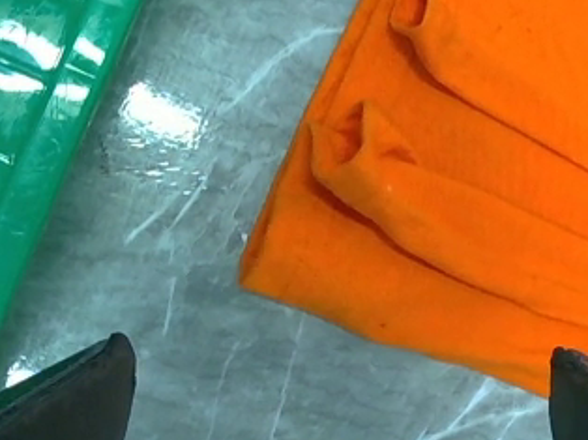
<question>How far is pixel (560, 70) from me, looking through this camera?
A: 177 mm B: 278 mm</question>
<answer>B: 278 mm</answer>
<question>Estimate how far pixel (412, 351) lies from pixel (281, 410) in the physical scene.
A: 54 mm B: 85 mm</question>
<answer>A: 54 mm</answer>
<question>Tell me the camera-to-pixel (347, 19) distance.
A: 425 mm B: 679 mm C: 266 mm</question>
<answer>C: 266 mm</answer>
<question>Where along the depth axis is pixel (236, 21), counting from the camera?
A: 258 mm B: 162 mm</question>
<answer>A: 258 mm</answer>
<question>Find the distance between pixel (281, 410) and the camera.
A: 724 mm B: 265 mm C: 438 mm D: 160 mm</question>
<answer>B: 265 mm</answer>
